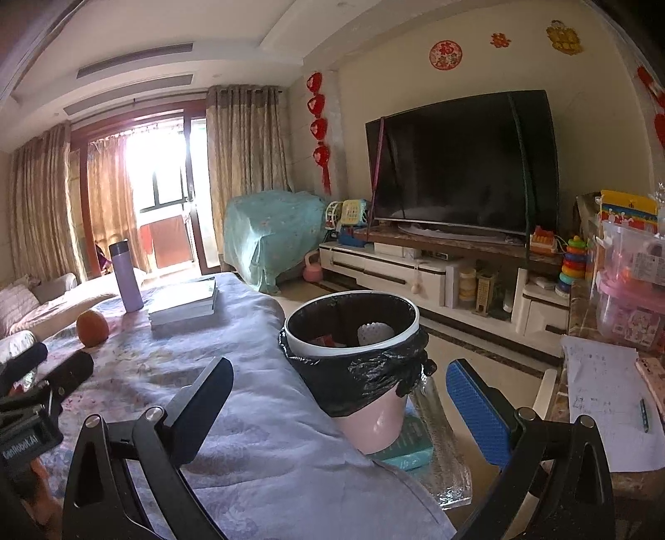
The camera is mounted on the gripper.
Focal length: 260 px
Q1. Who's closer to the camera, pixel [400, 116] or pixel [324, 168]?
A1. Pixel [400, 116].

Q2. For the log: distance between pixel [236, 264] and pixel [400, 116] in m?
A2. That's roughly 1.94 m.

Q3. Straight-line distance, pixel [473, 411] to pixel [247, 155] in m?
A3. Roughly 2.96 m.

Q4. How much deeper does pixel [247, 155] sit in the image than pixel [274, 427] in m?
A4. Approximately 2.22 m.

